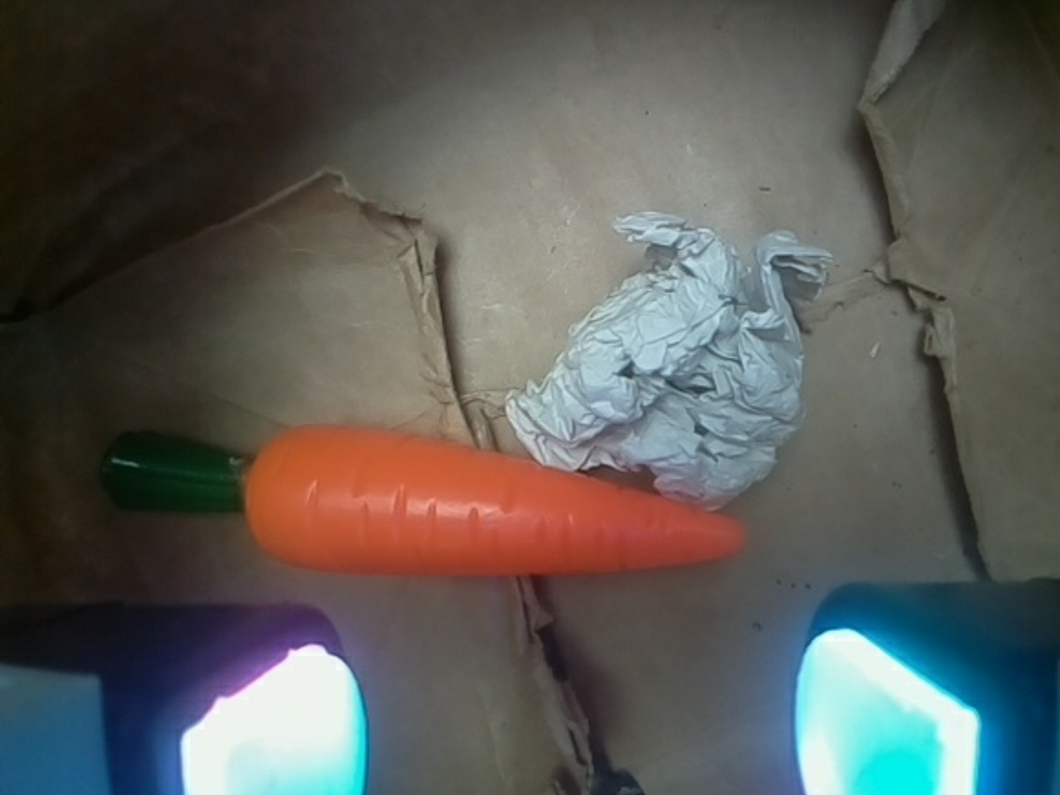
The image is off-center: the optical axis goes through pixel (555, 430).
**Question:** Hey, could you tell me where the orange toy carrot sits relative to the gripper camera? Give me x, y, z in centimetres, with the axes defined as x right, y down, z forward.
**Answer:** [-1.2, 1.3, 10.4]

